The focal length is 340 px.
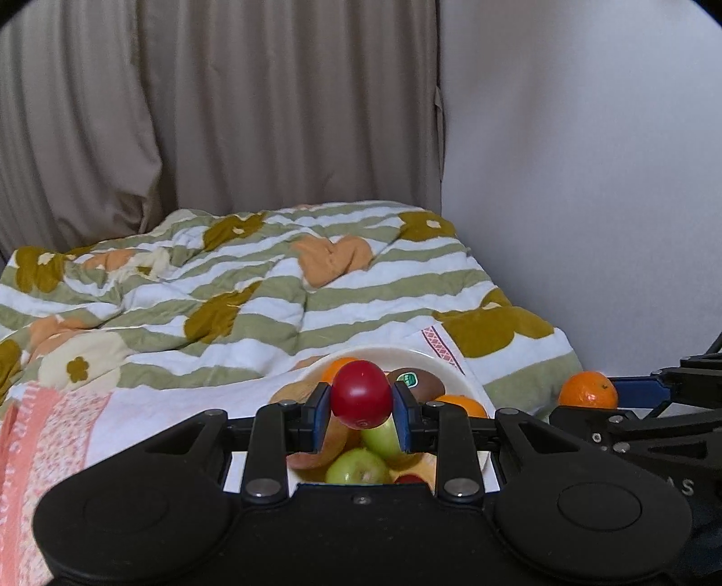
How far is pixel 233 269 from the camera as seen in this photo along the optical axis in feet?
2.89

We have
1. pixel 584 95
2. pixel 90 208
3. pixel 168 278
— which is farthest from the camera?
pixel 90 208

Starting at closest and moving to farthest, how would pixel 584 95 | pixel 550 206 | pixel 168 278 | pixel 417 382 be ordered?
1. pixel 417 382
2. pixel 584 95
3. pixel 550 206
4. pixel 168 278

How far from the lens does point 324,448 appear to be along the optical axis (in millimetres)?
239

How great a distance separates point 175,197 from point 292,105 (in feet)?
1.94

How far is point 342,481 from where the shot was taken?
0.780 feet

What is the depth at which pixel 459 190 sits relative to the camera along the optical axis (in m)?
1.17

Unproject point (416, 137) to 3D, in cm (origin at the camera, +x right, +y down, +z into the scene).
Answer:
(22.7, -73.2, 124.3)

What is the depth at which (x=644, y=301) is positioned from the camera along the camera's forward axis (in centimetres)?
51.2

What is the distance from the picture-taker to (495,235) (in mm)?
1020

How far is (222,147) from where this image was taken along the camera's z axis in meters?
1.13

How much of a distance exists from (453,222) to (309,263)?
698mm

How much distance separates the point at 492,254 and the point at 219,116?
1.13 metres

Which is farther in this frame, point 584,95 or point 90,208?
point 90,208

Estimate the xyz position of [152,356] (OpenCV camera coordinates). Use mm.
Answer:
(-467, 94, 643)

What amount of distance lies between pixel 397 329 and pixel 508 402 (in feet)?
0.83

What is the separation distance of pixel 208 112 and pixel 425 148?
0.87m

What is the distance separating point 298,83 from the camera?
1.01 m

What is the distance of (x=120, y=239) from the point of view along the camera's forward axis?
1.06m

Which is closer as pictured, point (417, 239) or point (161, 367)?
point (161, 367)

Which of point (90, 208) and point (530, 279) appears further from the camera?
point (90, 208)

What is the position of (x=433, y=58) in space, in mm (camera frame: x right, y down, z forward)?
(274, -980, 995)

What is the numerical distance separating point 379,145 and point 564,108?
0.84 meters
